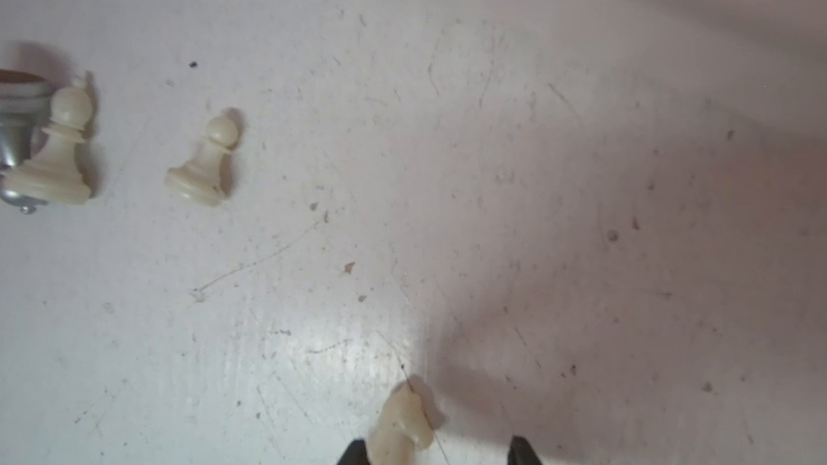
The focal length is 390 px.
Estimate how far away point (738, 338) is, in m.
0.104
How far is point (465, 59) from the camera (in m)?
0.105
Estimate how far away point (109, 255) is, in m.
0.134
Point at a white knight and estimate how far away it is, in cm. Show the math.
Location: (403, 447)
Opposite edges: (368, 438), (413, 459)
Apparent span = sqrt((413 - 368)^2 + (459 - 438)^2) = 50 px
Physical span ≈ 1.5 cm
Distance from the camera = focal length * physical span / apparent span = 390 * 1.5 / 50 = 11.7 cm
